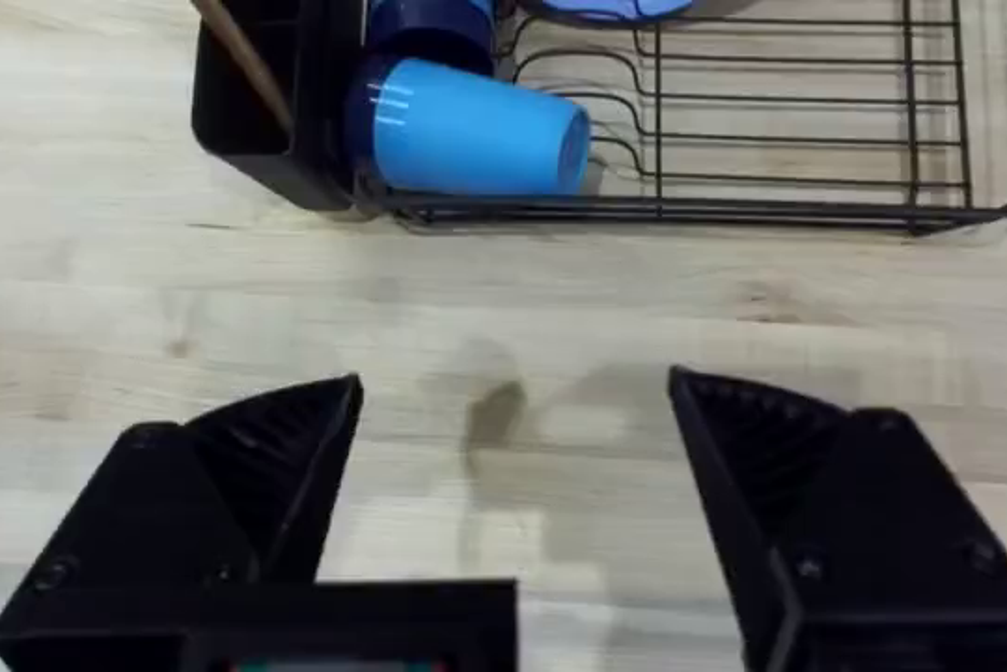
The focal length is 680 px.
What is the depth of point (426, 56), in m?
0.390
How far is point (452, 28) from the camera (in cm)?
37.2
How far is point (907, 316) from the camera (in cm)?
43.0
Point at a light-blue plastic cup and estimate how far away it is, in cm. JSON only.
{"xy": [457, 133], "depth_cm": 35.7}
